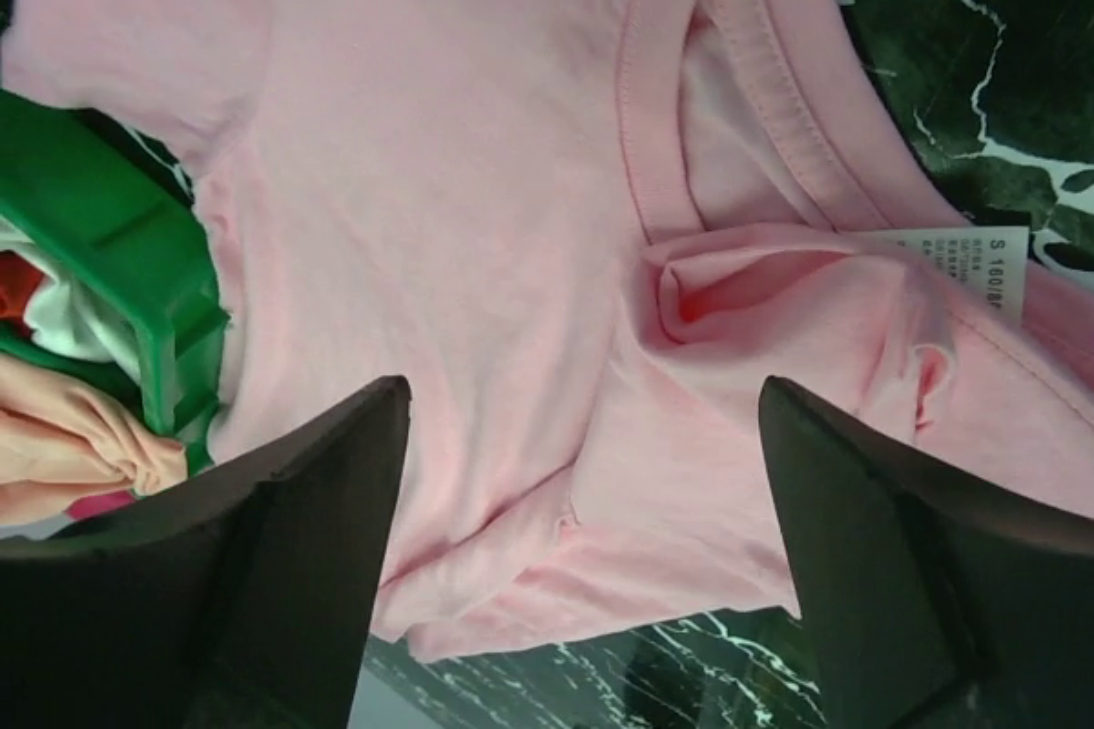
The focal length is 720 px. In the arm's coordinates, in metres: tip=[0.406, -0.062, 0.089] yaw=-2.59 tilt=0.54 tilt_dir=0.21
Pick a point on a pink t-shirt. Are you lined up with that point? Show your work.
Pink t-shirt: at (529, 126)
Spot straight below the gripper: (717, 216)
Gap right in the image ≈ -0.060 m
Gap up in the image ≈ 0.013 m
Image right, in the arm's axes = (cos(yaw), sin(yaw)) = (cos(-2.59), sin(-2.59)) = (-0.852, -0.524)
Image up, in the arm's axes = (-sin(yaw), cos(yaw)) = (0.524, -0.852)
Move = gap right · image right + gap up · image up = -0.060 · (-0.852, -0.524) + 0.013 · (0.524, -0.852) = (0.058, 0.020) m
Goal = tip + move = (0.406, -0.062) + (0.058, 0.020) = (0.464, -0.042) m
Length of the move = √(0.058² + 0.020²) = 0.061 m
Lined up (within 0.02 m)? 0.061 ≥ 0.02, so no
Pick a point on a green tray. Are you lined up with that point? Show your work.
Green tray: at (75, 195)
Spot straight below the gripper: (717, 216)
Gap right in the image ≈ -0.288 m
Gap up in the image ≈ -0.059 m (as if seen from straight overhead; perspective puts the point's pixel above the landing spot)
Image right, in the arm's axes = (cos(yaw), sin(yaw)) = (cos(-2.59), sin(-2.59)) = (-0.852, -0.524)
Image up, in the arm's axes = (-sin(yaw), cos(yaw)) = (0.524, -0.852)
Move = gap right · image right + gap up · image up = -0.288 · (-0.852, -0.524) + (-0.059) · (0.524, -0.852) = (0.214, 0.201) m
Goal = tip + move = (0.406, -0.062) + (0.214, 0.201) = (0.620, 0.139) m
Length of the move = √(0.214² + 0.201²) = 0.294 m
Lined up (within 0.02 m)? 0.294 ≥ 0.02, so no
